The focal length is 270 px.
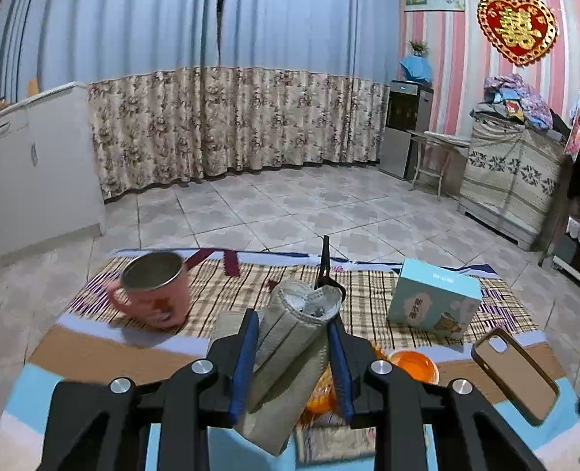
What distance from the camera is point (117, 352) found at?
24.0cm

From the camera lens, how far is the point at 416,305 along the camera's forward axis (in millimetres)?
293

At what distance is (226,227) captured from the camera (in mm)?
1520

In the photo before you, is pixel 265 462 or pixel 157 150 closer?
pixel 265 462

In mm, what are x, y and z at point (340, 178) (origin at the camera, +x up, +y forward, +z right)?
(519, 2426, 460)

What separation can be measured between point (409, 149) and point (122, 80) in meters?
2.605

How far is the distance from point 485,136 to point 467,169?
1.043 ft

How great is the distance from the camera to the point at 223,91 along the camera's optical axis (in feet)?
6.221

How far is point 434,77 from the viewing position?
2193 millimetres

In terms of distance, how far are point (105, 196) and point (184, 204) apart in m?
0.688

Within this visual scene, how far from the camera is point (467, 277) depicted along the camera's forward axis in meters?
0.284

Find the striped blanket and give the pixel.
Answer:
[27,401]

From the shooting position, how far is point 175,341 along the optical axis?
267 millimetres

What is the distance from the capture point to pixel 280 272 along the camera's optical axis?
389 mm

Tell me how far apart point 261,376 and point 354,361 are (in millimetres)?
47

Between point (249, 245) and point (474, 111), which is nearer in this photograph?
point (249, 245)

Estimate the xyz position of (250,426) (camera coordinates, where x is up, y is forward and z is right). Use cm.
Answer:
(-8.6, 10.1, -1.8)

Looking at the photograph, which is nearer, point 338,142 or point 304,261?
point 304,261
